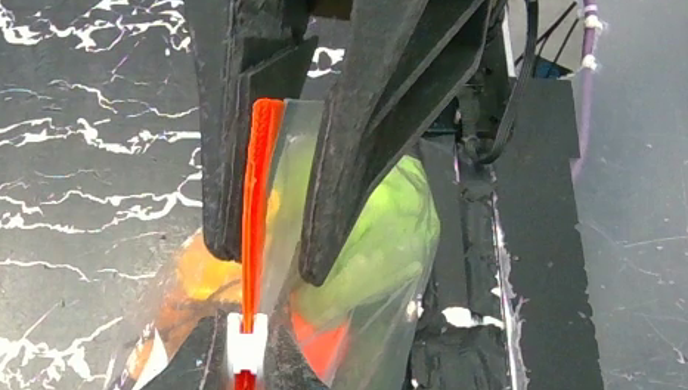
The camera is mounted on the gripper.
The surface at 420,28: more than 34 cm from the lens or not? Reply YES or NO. NO
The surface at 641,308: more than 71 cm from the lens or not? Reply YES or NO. NO
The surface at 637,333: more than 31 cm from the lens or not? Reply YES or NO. YES
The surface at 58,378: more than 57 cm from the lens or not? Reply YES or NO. NO
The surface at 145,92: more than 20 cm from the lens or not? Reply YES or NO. YES
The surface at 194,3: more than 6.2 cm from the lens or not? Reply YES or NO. YES
